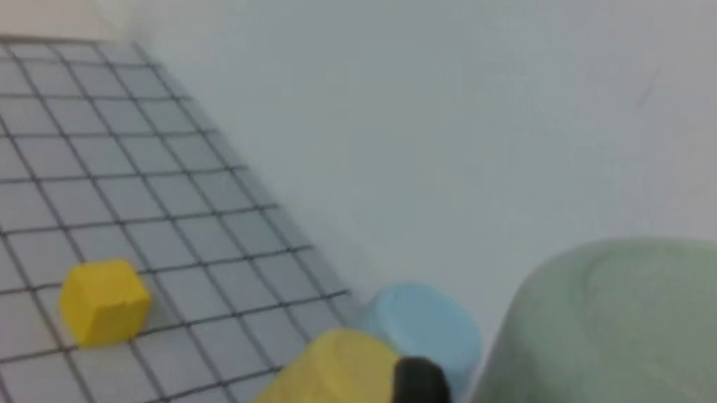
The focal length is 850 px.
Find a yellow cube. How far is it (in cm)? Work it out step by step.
Location: (103, 302)
Edge pixels: (61, 312), (147, 291)
Size in the image = sqrt((147 - 61)**2 + (312 - 291)**2) = 89 px
Real size ~ 5.0 cm
Depth = focal length * real size / size in the image = 850 * 5.0 / 89 = 47.8 cm
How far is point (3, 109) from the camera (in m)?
0.621
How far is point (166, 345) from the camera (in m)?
0.513
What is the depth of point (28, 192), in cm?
56.5
